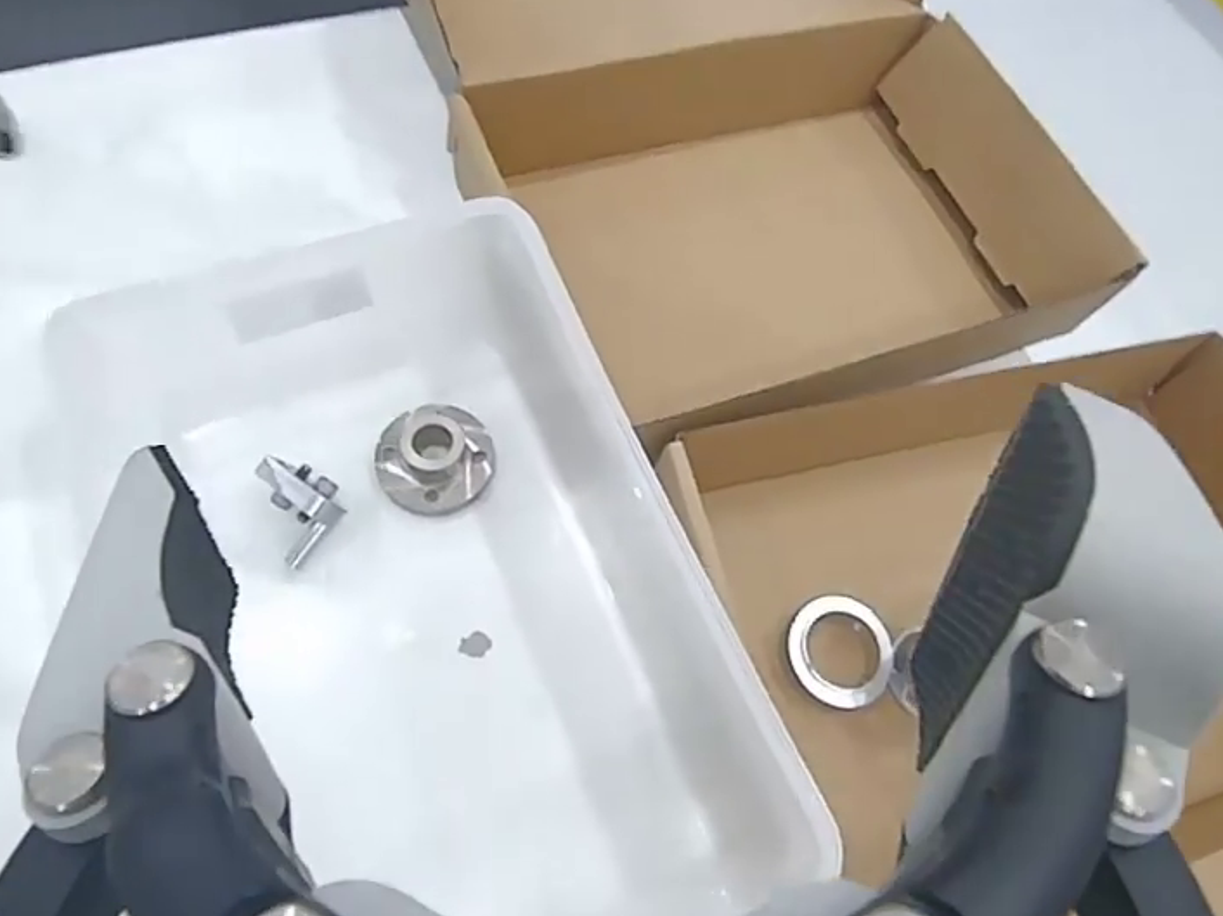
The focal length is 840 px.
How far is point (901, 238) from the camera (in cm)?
49.7
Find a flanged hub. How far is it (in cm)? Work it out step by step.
Location: (433, 458)
Endpoints: (375, 467), (494, 452)
Span in the image = √((494 - 375)² + (467 - 452)²) = 120 px
Real span ≈ 5.4 cm
Distance from the camera = focal length × real span / span in the image = 840 × 5.4 / 120 = 37.8 cm
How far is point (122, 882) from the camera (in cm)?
6.6
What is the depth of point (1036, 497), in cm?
8.9
